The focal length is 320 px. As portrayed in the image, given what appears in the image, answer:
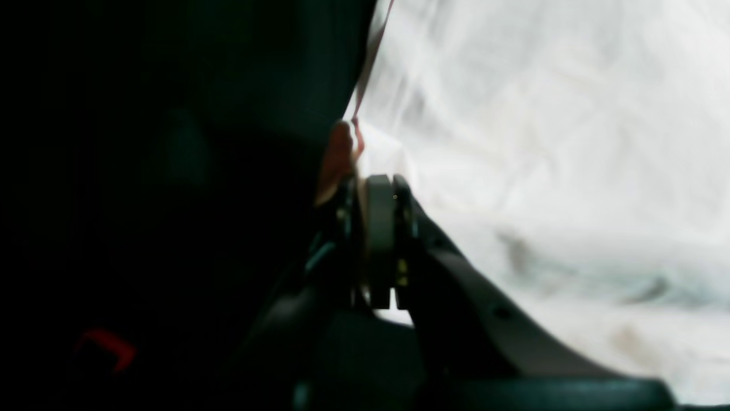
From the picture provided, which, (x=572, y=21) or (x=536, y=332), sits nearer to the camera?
(x=536, y=332)

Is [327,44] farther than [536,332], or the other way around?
[327,44]

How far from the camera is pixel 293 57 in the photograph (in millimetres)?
178

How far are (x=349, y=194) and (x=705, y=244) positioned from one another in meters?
0.229

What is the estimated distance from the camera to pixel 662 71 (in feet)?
0.650

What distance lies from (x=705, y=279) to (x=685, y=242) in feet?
0.084

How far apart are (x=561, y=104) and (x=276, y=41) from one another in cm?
17.2

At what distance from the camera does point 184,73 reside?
168 millimetres

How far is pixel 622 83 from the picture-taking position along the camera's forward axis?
0.645ft

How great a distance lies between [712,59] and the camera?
0.646 feet

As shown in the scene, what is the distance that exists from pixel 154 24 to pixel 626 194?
0.283 meters

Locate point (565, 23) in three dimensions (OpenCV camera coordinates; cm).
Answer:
(12.7, -11.5, 19.8)

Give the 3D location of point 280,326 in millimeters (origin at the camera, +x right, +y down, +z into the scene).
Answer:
(-17, 24, 62)

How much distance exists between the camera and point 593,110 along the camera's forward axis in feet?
0.635

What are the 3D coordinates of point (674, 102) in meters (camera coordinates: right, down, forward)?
(0.198, -0.066, 0.197)

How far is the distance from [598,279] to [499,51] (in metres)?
0.152

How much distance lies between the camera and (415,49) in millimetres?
190

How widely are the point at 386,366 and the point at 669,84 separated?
0.815 ft

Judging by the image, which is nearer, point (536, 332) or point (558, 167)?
point (536, 332)

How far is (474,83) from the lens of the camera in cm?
19.0

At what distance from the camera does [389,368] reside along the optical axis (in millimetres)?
169
